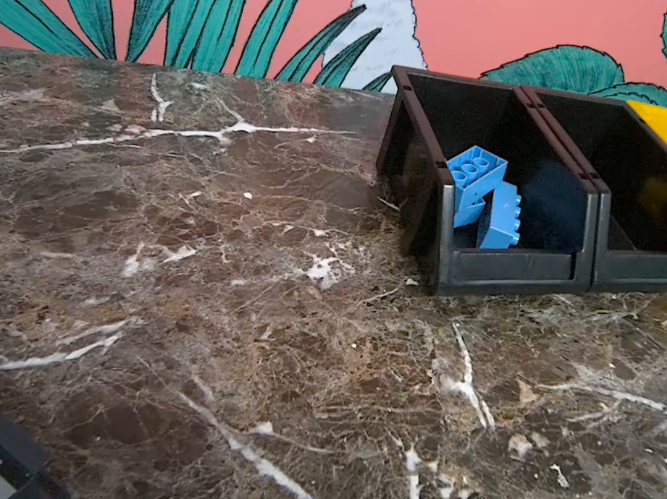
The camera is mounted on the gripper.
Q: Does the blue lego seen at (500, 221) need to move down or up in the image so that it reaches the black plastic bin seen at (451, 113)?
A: up
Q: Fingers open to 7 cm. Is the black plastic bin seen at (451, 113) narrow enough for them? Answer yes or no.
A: no
